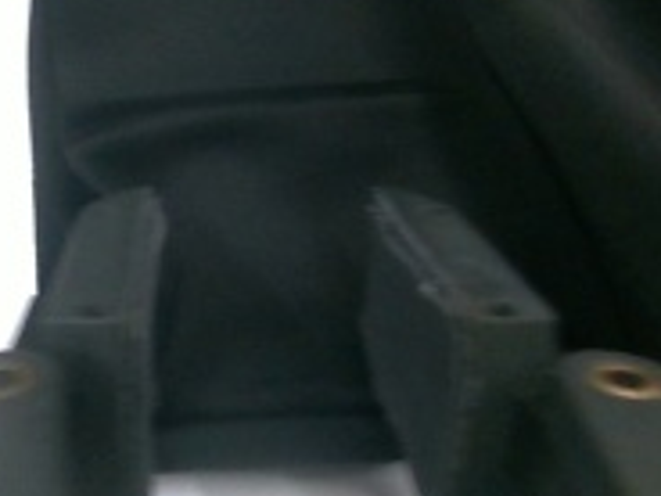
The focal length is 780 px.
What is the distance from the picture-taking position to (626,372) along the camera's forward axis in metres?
0.07

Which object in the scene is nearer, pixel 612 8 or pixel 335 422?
pixel 335 422

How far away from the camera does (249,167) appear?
119 mm

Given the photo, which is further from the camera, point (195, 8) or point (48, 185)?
point (195, 8)

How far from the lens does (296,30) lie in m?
0.14

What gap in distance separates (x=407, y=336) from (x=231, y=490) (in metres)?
0.03

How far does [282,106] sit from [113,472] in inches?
2.90

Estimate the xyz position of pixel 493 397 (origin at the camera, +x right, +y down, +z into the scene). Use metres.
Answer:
(0.014, 0.013, 0.075)

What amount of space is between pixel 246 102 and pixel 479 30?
1.64 inches

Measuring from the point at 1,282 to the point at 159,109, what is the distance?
0.123ft

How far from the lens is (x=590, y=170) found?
0.396 feet

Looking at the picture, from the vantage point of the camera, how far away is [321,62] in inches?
5.33

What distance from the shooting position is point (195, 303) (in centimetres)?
10.2

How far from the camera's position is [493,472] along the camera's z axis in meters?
0.08

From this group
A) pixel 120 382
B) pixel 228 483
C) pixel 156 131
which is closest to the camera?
pixel 120 382

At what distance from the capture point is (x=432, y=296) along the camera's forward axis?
78 millimetres

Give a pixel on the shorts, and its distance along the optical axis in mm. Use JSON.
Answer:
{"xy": [511, 5], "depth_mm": 136}

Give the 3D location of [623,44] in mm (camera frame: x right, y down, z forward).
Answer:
(50, -35, 143)
